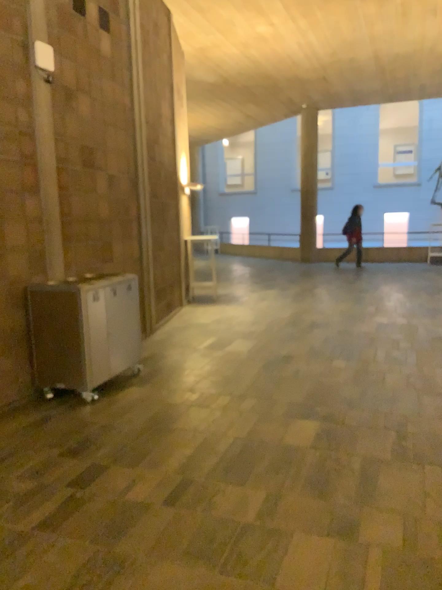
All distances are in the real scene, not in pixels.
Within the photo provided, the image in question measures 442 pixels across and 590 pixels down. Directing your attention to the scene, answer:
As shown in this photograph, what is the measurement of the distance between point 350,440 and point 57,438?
6.72 feet

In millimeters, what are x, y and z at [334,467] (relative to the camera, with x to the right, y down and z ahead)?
(692, 1089, 3020)

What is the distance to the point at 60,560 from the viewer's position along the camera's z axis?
228 centimetres

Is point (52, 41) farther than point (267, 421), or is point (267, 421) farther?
point (52, 41)

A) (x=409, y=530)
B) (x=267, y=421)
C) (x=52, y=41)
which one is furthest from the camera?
(x=52, y=41)

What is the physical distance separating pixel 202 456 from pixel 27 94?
3.32 m

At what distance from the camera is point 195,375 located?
477cm

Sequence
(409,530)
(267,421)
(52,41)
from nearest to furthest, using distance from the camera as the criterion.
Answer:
(409,530) < (267,421) < (52,41)

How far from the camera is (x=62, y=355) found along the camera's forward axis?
14.1 feet

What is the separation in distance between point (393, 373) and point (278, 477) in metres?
2.20

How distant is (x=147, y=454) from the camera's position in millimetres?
3256

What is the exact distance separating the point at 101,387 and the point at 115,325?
23.0 inches

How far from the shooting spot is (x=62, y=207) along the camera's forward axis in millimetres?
4680

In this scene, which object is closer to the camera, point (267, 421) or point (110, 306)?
point (267, 421)

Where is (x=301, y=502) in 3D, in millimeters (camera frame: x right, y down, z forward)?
(437, 1145, 2662)

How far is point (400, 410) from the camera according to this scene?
3.85m

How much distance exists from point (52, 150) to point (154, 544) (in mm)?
3502

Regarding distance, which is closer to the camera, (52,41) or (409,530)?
(409,530)

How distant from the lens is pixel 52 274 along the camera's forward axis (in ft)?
15.0

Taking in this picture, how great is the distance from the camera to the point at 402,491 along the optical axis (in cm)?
276

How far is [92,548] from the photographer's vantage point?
92.4 inches

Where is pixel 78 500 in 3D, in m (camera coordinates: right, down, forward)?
(-0.78, 1.17, 2.75)

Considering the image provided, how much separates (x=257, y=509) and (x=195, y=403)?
1.57 m
